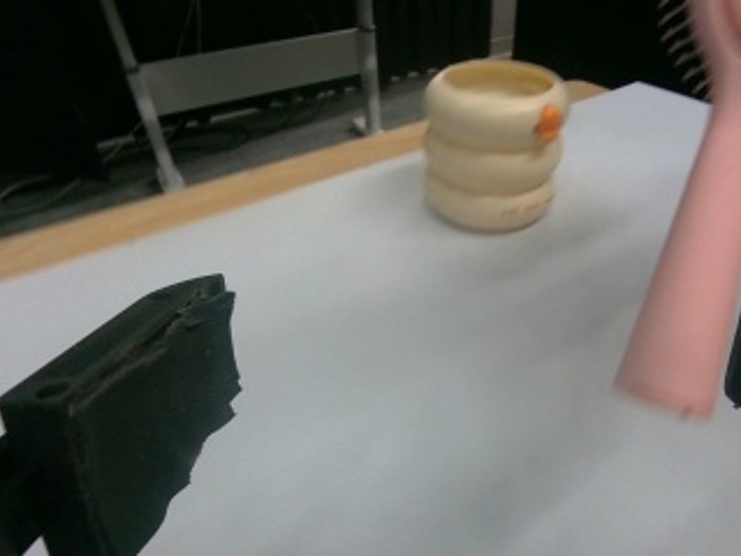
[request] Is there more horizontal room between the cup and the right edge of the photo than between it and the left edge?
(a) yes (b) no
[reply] (b) no
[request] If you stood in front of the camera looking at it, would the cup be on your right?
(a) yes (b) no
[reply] (b) no
